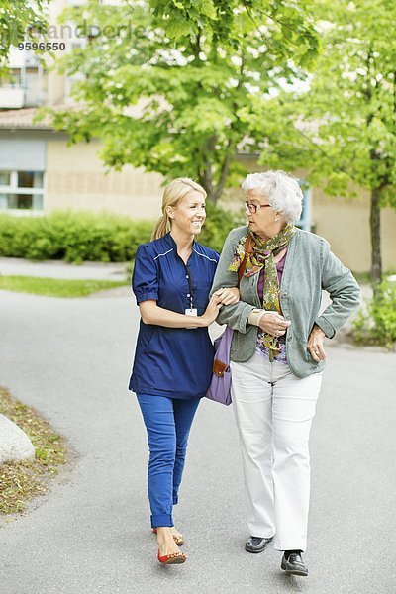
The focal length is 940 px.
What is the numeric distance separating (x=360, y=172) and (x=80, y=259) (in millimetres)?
13945

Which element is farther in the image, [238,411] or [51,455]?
[51,455]

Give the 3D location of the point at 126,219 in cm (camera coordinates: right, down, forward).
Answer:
(-202, -219, 2648)

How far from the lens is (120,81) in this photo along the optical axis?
1683 cm

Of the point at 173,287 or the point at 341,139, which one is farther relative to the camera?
the point at 341,139

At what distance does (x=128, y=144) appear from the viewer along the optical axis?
687 inches

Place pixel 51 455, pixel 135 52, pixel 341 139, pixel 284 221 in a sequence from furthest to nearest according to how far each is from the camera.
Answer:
pixel 135 52
pixel 341 139
pixel 51 455
pixel 284 221

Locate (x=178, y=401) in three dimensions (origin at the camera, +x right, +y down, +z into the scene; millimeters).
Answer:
(-100, 541, 4875)

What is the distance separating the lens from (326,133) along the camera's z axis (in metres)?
13.0

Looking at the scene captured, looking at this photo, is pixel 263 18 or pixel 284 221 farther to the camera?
pixel 263 18

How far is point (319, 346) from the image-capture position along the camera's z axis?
4539 millimetres

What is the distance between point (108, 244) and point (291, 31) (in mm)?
18564

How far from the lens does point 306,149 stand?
551 inches

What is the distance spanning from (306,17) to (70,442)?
4.16 m

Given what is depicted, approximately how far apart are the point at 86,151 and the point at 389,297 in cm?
1956

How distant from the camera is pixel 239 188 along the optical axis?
935 inches

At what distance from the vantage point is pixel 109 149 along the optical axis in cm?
1830

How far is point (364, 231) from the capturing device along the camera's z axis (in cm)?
2588

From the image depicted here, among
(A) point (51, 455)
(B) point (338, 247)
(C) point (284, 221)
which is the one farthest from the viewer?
(B) point (338, 247)

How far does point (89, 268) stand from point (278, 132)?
11.8m

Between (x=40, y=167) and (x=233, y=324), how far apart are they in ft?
89.6

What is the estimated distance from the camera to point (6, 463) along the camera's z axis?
6.08 meters

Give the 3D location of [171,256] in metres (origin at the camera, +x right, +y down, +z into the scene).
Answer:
(-0.13, -0.20, 4.74)
